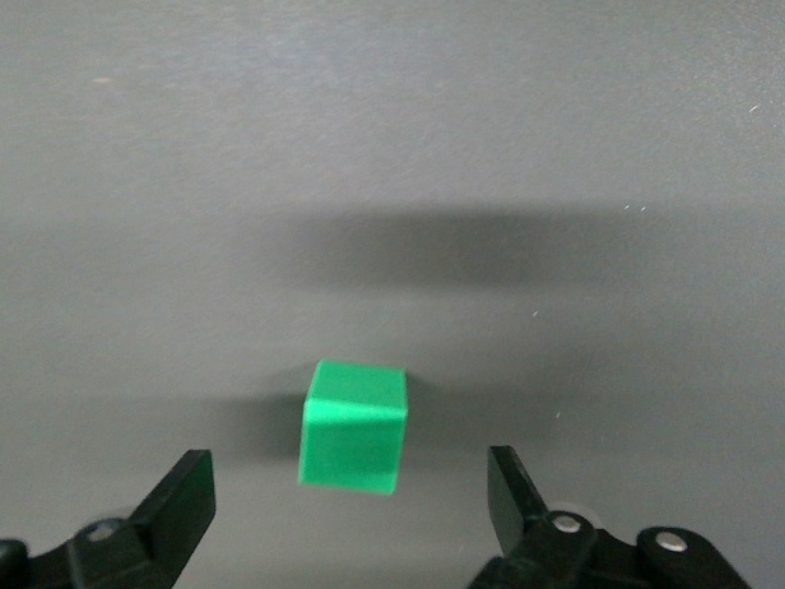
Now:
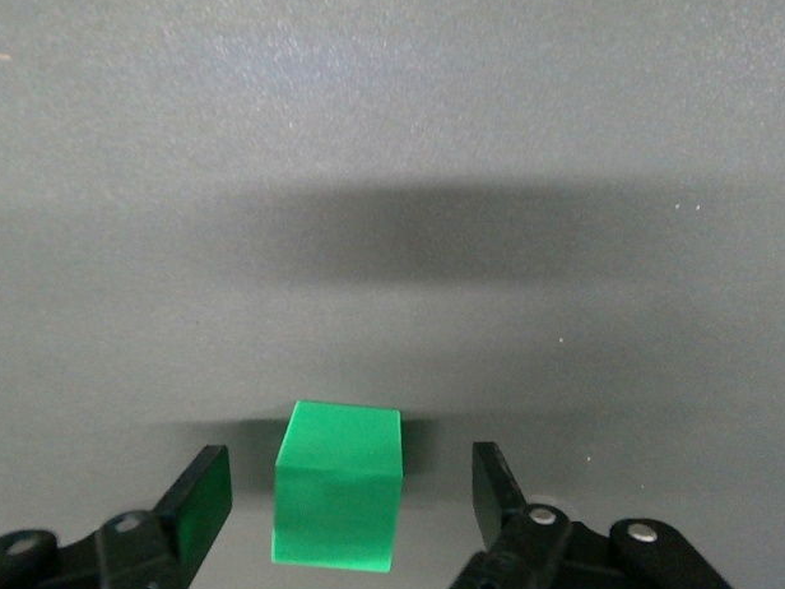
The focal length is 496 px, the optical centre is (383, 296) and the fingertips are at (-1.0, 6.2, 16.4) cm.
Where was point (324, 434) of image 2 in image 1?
[343, 385]
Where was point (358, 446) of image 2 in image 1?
[370, 394]
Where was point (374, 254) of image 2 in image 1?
[384, 264]
